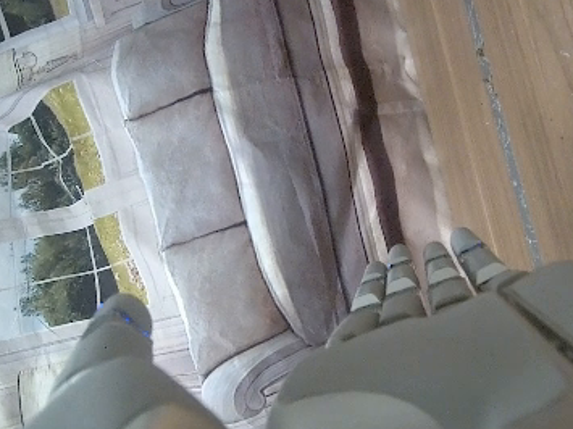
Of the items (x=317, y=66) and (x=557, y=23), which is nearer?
(x=557, y=23)

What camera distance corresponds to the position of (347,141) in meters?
0.55

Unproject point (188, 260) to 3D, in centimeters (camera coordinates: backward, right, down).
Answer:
(-58.1, -14.0, 6.5)

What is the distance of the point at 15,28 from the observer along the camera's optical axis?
2.548 feet

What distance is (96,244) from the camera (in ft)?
2.33

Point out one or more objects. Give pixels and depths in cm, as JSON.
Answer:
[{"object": "printed sofa backdrop", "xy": [223, 179], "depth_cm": 57.1}]

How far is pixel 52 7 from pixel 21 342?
1.770 ft

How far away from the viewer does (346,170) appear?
0.55 metres

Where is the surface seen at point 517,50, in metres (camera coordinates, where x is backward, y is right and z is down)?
(-0.219, 0.153, -0.101)

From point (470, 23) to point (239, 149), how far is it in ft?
1.15

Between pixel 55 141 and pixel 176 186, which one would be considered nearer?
pixel 176 186

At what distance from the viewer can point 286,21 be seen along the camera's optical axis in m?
0.57

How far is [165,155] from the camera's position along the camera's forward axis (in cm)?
60.2

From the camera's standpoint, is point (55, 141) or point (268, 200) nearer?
point (268, 200)

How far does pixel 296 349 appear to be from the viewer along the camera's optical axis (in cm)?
55.0

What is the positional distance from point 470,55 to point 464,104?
0.06 meters

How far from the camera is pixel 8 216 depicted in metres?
0.74

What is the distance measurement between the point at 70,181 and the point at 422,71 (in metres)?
0.61
